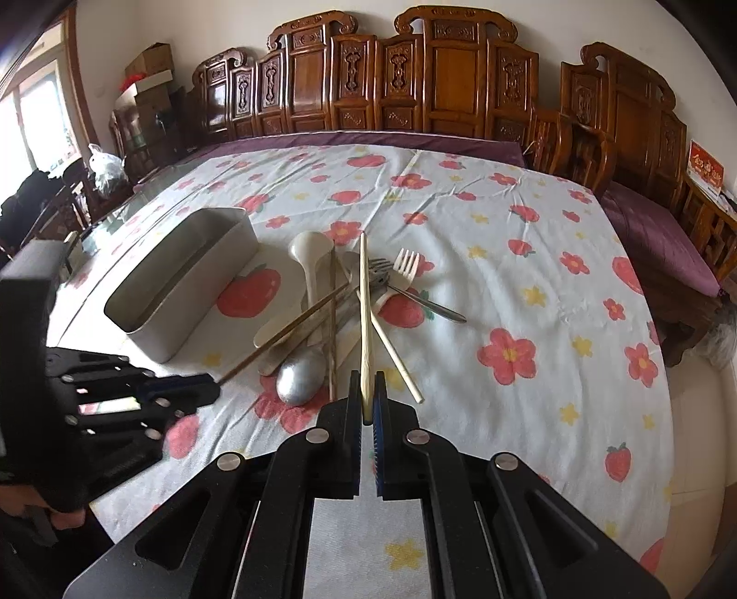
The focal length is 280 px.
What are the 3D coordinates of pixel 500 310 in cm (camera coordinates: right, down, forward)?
(12.8, 0.0, 25.2)

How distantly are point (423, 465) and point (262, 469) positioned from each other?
0.157ft

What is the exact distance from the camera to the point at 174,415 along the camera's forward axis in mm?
132

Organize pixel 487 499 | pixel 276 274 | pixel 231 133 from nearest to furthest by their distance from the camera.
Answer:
pixel 487 499 → pixel 276 274 → pixel 231 133

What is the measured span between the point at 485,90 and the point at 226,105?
1.454m

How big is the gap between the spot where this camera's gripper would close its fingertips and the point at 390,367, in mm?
97

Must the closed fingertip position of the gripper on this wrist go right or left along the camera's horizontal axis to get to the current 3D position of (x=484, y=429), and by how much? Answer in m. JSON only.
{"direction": "right", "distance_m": 0.086}

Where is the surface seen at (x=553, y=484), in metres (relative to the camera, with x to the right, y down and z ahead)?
(0.136, 0.127, 0.144)

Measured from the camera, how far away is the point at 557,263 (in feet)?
0.950

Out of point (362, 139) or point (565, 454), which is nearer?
point (565, 454)

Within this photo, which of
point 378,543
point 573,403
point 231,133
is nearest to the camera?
point 378,543

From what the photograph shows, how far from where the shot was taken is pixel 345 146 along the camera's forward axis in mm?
599

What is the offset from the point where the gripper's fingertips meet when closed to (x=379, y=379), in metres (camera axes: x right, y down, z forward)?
(0.004, -0.008, -0.013)

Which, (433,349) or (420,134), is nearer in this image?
(433,349)

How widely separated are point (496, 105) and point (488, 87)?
3.43 inches

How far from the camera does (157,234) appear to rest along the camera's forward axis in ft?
1.426

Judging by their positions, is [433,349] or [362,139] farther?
[362,139]

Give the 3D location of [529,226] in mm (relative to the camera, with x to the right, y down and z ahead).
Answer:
(230, -119, 342)

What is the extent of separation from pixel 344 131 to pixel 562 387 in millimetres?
1297

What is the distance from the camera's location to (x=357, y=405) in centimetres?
9.8

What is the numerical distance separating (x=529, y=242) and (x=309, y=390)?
317mm

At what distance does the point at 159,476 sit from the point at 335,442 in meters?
0.215

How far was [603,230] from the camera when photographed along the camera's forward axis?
338 millimetres

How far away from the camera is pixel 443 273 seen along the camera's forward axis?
0.948 feet

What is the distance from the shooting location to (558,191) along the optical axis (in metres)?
0.418

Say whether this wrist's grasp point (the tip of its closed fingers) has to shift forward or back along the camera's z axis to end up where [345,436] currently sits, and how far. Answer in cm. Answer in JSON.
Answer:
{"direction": "back", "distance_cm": 4.7}

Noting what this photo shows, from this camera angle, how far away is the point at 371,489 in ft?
0.538
